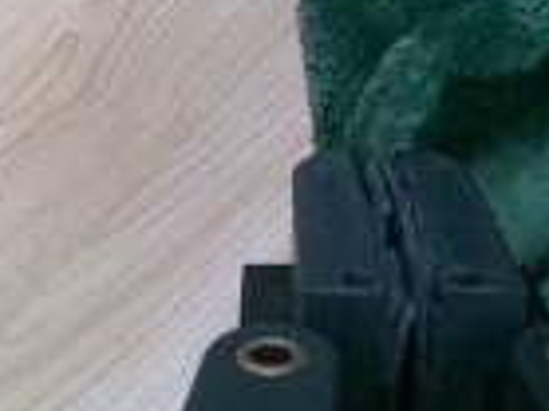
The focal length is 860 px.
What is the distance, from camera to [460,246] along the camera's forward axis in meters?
0.084

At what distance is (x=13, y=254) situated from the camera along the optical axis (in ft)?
0.741

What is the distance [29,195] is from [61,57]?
0.044 m

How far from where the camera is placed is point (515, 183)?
0.378 feet

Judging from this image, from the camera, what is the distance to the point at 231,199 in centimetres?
22.4

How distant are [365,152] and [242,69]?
0.436ft

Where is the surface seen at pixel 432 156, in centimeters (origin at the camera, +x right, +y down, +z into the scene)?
(1.9, -0.6, 10.2)

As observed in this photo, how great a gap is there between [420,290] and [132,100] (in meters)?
0.169

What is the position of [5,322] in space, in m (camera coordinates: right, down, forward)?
(-0.068, 0.029, 0.219)

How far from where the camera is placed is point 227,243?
21.9 cm

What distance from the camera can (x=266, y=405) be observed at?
0.067 m

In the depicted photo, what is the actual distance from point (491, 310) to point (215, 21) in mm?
183

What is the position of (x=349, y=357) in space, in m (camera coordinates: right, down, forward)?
(0.007, 0.014, 0.080)

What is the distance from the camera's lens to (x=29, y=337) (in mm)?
216

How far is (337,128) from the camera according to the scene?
0.385ft

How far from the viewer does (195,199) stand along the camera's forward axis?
22.5 cm
